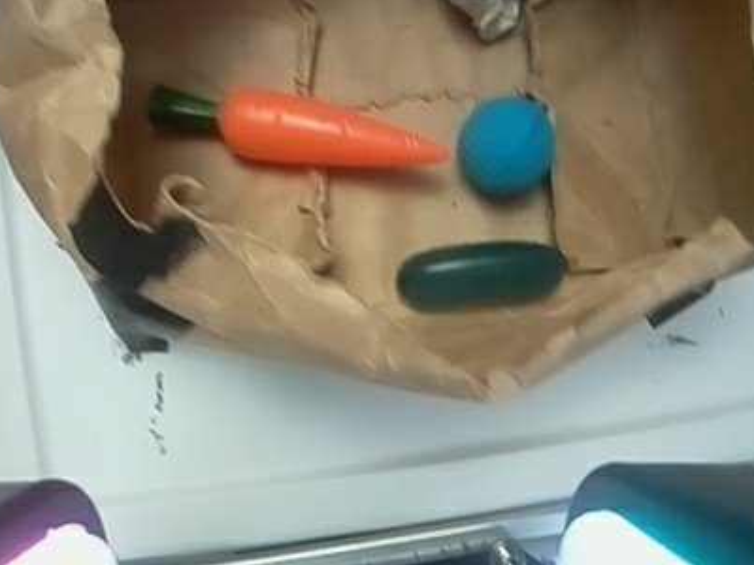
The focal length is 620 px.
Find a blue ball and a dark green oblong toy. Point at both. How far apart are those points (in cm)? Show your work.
Blue ball: pixel (506, 140), depth ≈ 24.4 cm
Dark green oblong toy: pixel (481, 272), depth ≈ 25.2 cm
Gap across the image ≈ 5.3 cm
Depth gap = 25.2 − 24.4 = 0.8 cm
Distance = √(gap across the image² + depth gap²) = √(5.3² + 0.8²) = 5.4 cm
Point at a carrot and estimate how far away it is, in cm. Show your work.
Pixel: (276, 127)
Edge pixels: (149, 114), (436, 143)
Span in the image = √((436 − 149)² + (143 − 114)²) = 288 px
True span ≈ 12.5 cm
Distance from the camera = focal length × true span ÷ span in the image = 620 × 12.5 ÷ 288 = 26.9 cm
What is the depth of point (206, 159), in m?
0.276
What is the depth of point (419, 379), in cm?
14.7
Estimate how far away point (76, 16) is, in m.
0.175
